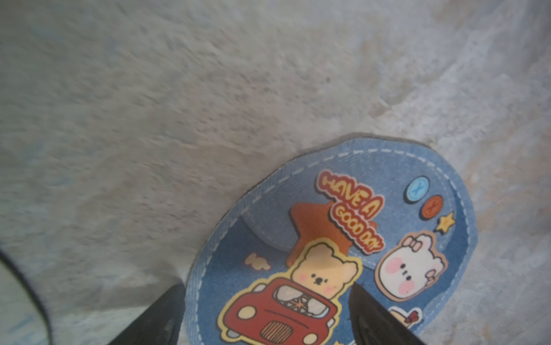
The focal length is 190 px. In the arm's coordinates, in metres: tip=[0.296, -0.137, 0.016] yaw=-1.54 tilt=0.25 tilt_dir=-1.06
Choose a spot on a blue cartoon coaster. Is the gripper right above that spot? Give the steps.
Blue cartoon coaster: pixel (362, 213)
Spot straight below the gripper: (269, 280)
Gap right in the image ≈ 0.048 m
Gap up in the image ≈ 0.032 m
Image right, in the arm's axes = (cos(yaw), sin(yaw)) = (cos(-1.54), sin(-1.54)) = (0.031, -1.000)
Image up, in the arm's axes = (-sin(yaw), cos(yaw)) = (1.000, 0.031)
Move = gap right * image right + gap up * image up = 0.048 * (0.031, -1.000) + 0.032 * (1.000, 0.031) = (0.033, -0.047) m
New position = tip + move = (0.296, -0.137) + (0.033, -0.047) = (0.329, -0.184) m
Length of the move = sqrt(0.033^2 + (-0.047)^2) = 0.057 m
Lined up (within 0.02 m)? 0.057 >= 0.02, so no
